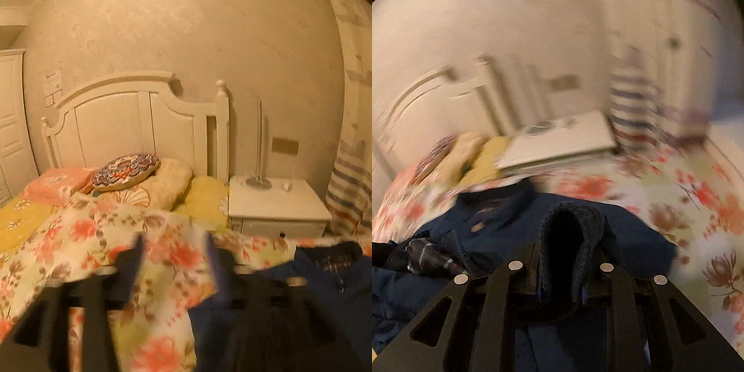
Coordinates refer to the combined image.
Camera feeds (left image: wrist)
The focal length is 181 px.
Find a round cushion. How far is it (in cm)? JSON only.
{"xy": [126, 170], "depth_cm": 83.2}
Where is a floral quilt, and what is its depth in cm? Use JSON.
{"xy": [82, 233], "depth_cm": 33.7}
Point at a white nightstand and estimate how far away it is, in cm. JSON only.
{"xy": [275, 204], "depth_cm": 73.4}
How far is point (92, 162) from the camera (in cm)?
125.2
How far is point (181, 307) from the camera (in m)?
0.249
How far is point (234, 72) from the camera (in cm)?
77.9
